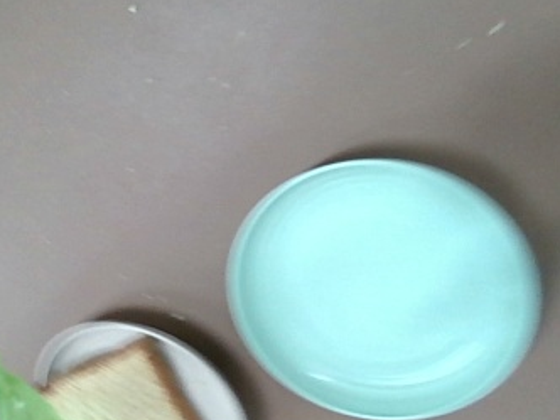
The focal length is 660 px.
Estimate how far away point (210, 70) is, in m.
0.428
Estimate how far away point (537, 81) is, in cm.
36.5
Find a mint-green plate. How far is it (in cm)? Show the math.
Pixel: (383, 284)
Edges: (228, 289), (538, 289)
Size in pixels = 538 - 228 = 310 px
Physical size ≈ 20.1 cm
Depth = focal length * physical size / size in pixels = 660 * 20.1 / 310 = 42.8 cm
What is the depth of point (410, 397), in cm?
47.5
